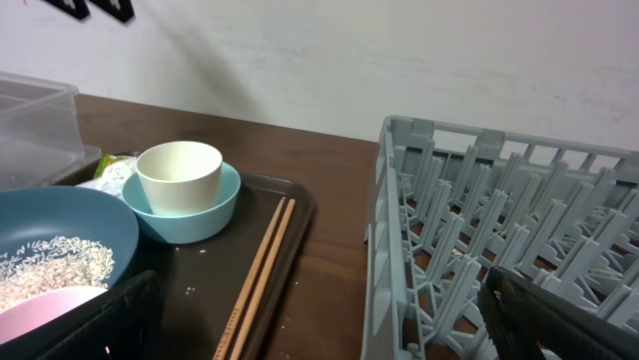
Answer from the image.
Input: Suppose the image were accidentally flipped horizontally. Would the white cup then show up to the left or right of the rice?
Output: Left
Input: Scanning the image right to left, which of the rice or the white cup would the arm reach last?
Output: The rice
Input: Plotting raw top-origin pixel (x, y) centers on a standard y-up chart, which point sits nearer the chart's bottom, the white cup or the rice?
Output: The white cup
Input: Scanning this photo from top to bottom, which do you reach first, the rice or the white cup?
Output: The white cup
Input: If the robot kept only the right half of the image, would the part of the black tray located at 205,265 still be visible?
Output: No
